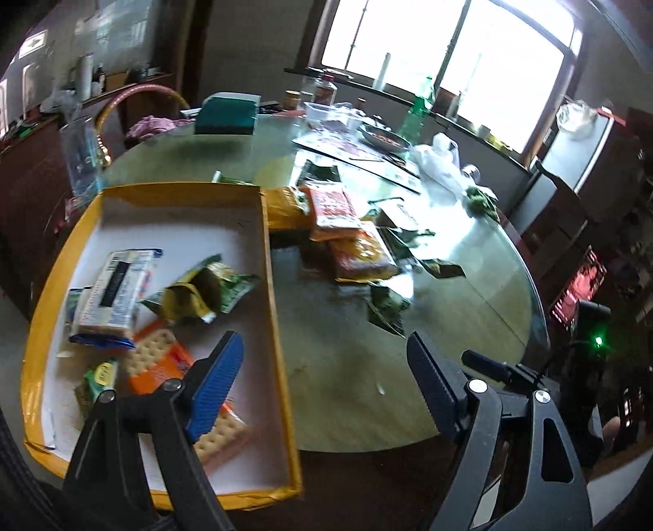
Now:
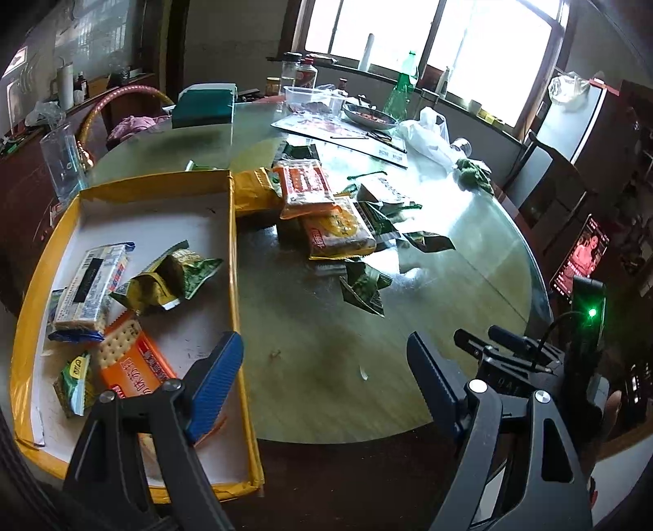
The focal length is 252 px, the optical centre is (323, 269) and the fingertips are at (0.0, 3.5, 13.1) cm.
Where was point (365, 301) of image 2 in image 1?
[389, 323]
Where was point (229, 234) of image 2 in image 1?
[265, 252]
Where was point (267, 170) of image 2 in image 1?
[294, 189]
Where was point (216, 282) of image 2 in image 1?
[251, 298]
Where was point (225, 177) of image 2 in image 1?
[256, 192]
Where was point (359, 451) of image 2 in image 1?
[375, 460]
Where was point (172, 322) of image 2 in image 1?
[207, 334]
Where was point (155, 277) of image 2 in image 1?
[191, 289]
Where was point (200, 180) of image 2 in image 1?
[230, 193]
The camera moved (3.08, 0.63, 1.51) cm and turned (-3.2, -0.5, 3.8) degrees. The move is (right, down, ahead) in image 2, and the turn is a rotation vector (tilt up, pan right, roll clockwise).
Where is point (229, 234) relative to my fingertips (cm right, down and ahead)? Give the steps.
Match in image 1: (265, 252)
Lens distortion: too large to triangulate
Depth ≈ 20.3 cm
Right of the camera ≈ -8.0 cm
Down from the camera ≈ -3.0 cm
From the fingertips = (right, down, depth) − fingertips = (-8.0, -3.0, 20.3) − (0.0, 3.5, 13.1) = (-8.0, -6.5, 7.2) cm
Would the fingertips close on that exact spot? no
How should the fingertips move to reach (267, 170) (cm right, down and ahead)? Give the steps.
Match in image 1: (294, 189)
Lens distortion: too large to triangulate
Depth ≈ 31.7 cm
Right of the camera ≈ -7.7 cm
Down from the camera ≈ -13.4 cm
From the fingertips = (right, down, depth) − fingertips = (-7.7, -13.4, 31.7) − (0.0, 3.5, 13.1) = (-7.7, -16.9, 18.6) cm
Would the fingertips close on that exact spot? no
